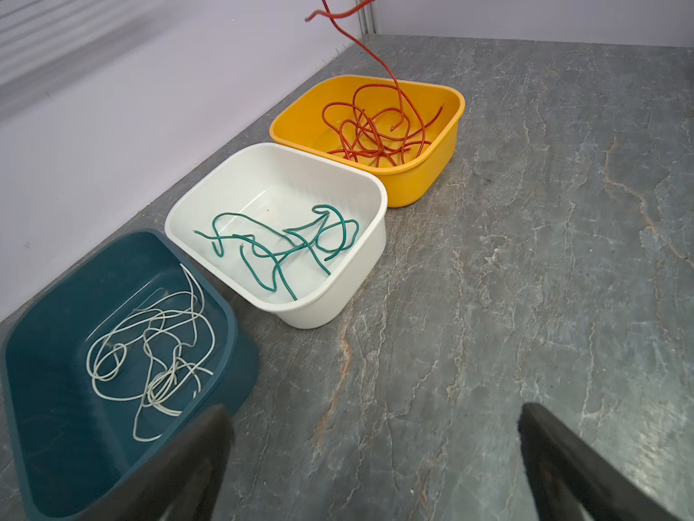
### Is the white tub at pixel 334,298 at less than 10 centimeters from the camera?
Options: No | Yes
No

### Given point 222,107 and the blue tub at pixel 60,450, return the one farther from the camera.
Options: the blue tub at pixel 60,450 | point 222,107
point 222,107

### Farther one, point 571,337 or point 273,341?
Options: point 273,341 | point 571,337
point 273,341

